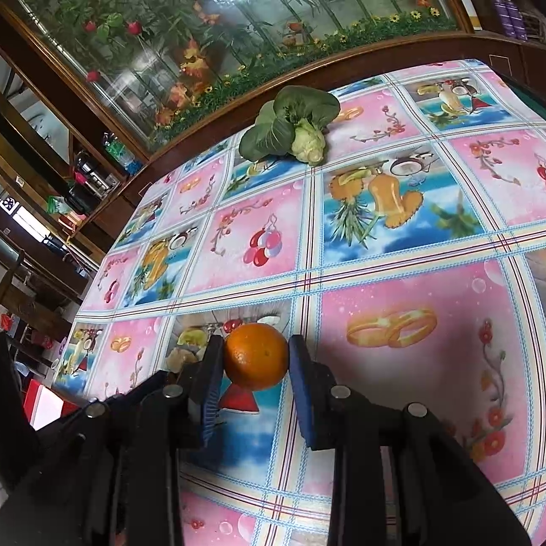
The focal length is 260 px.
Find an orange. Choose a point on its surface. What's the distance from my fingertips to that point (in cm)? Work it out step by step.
Where the fingertips would meet: pixel (256, 349), depth ≈ 12.9 cm
Orange: pixel (256, 355), depth ≈ 10.9 cm
Ahead = object depth − fingertip depth = 10.9 − 12.9 = -2.0 cm
Right of the fingertips ≈ 0.0 cm
Down from the fingertips ≈ -0.3 cm
Distance = √(ahead² + right² + down²) = √((-2.0)² + 0.0² + (-0.3)²) = 2.0 cm
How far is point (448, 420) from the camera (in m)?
0.084
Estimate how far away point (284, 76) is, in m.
0.834
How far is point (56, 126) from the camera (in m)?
2.718
